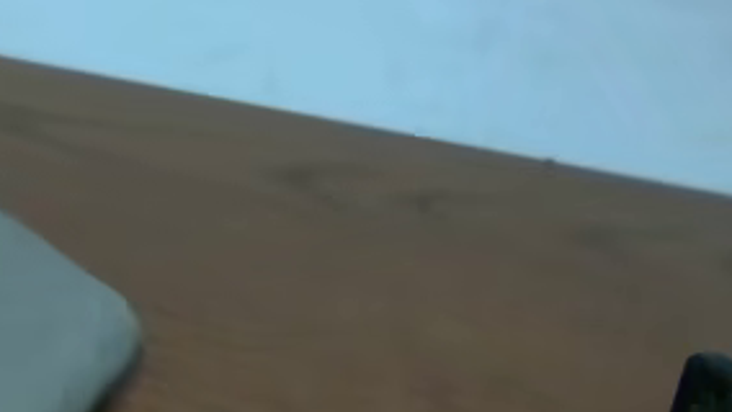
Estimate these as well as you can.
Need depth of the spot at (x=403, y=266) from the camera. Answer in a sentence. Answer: The picture puts the spot at (x=403, y=266) at a depth of 50.0 cm.
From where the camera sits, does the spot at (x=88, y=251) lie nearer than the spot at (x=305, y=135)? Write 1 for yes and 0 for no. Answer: 1
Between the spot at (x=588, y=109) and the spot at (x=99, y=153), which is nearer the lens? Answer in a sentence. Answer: Checking the spot at (x=99, y=153) against the spot at (x=588, y=109), the one with less depth is the spot at (x=99, y=153).
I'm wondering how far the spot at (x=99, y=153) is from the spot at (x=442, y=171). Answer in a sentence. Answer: The estimated distance from the spot at (x=99, y=153) to the spot at (x=442, y=171) is 24.2 cm.
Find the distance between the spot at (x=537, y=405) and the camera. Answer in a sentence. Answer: In this image, the depth of the spot at (x=537, y=405) is roughly 42.5 cm.
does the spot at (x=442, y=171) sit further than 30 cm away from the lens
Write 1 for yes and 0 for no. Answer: 1
